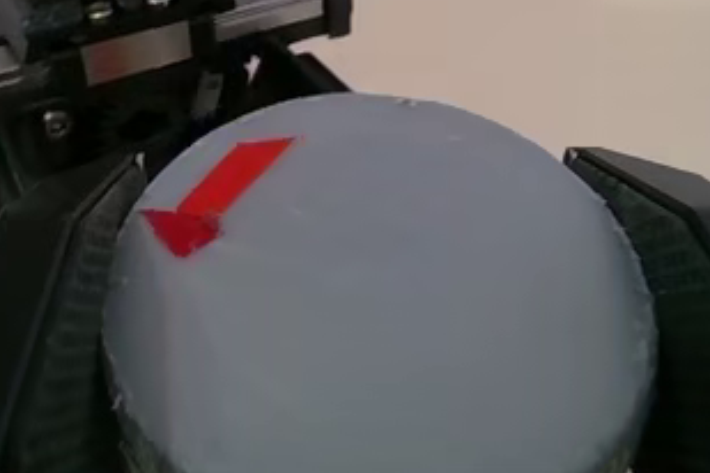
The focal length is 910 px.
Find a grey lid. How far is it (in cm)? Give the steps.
Pixel: (400, 352)
Opposite edges: (106, 327), (651, 327)
Size in the image = 651 - 106 = 545 px
Physical size ≈ 4.5 cm
Distance from the camera = focal length · physical size / size in the image = 910 · 4.5 / 545 = 7.5 cm
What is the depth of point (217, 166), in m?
0.090
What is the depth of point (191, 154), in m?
0.092
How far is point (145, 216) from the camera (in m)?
0.084
